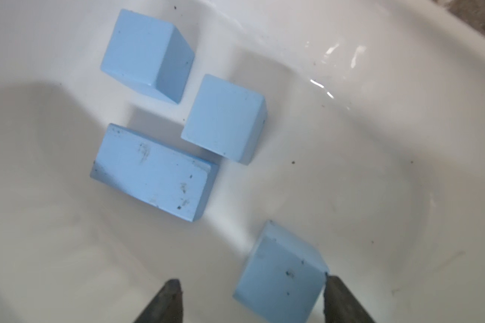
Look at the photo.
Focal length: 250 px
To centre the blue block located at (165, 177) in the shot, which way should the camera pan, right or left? left
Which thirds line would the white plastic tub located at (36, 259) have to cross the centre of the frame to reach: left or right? right
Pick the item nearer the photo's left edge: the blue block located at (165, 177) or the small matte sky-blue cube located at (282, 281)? the blue block
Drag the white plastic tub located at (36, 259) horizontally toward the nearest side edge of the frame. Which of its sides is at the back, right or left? right
